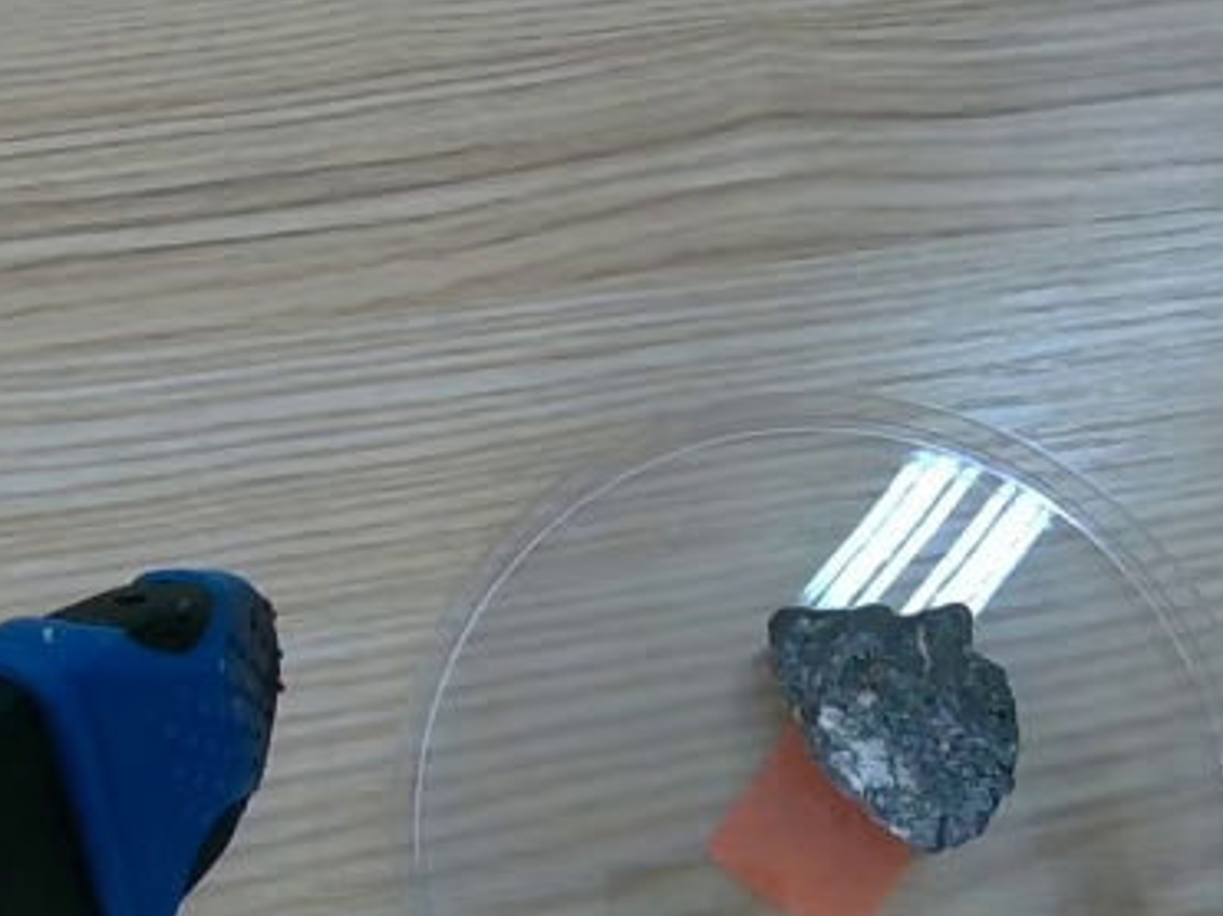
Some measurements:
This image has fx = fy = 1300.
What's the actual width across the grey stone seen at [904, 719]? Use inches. 0.9
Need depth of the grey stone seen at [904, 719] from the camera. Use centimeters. 13.3
